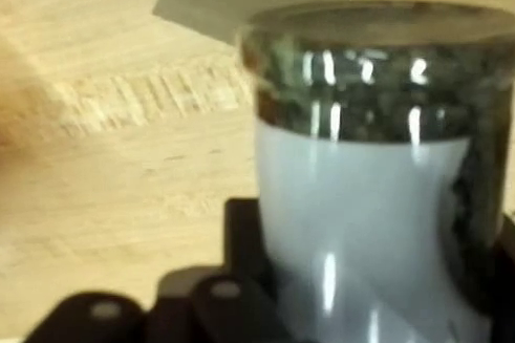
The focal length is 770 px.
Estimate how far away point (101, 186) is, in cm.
30.0
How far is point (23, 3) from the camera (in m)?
0.235
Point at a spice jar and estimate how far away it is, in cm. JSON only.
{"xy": [387, 76], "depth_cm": 12.3}
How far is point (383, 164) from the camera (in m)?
0.129
